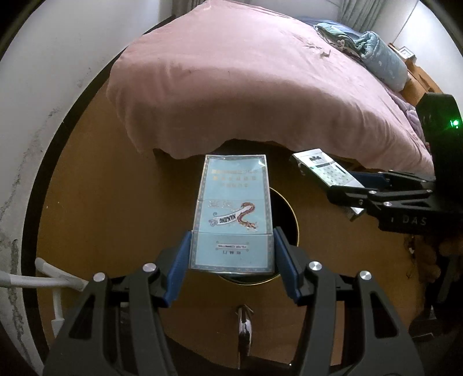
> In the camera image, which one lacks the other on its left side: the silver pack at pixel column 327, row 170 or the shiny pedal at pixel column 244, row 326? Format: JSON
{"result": "the shiny pedal"}
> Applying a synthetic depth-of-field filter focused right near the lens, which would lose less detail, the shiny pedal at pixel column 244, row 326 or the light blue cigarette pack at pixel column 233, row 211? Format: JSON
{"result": "the light blue cigarette pack"}
